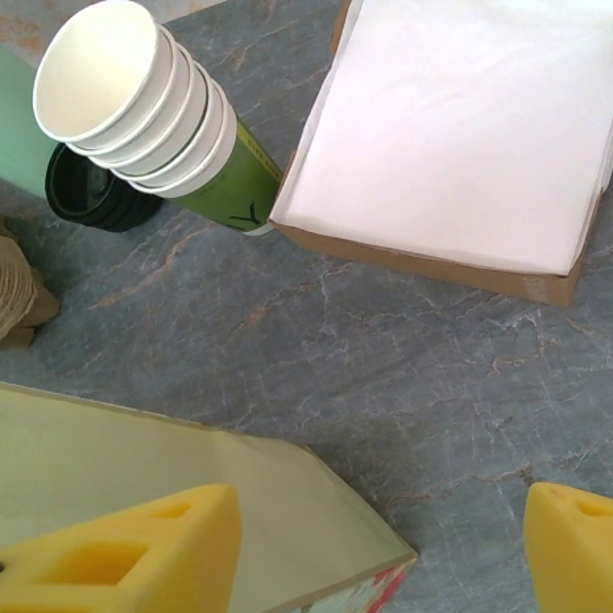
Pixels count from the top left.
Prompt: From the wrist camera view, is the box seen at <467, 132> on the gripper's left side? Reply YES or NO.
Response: NO

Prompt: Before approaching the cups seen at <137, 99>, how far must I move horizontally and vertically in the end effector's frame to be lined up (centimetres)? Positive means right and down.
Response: (-12.9, -5.5)

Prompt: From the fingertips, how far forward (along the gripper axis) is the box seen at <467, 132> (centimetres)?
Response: 28.8

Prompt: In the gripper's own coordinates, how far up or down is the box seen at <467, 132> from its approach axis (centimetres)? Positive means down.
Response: -3.1

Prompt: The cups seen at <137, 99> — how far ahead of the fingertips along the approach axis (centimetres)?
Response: 22.5

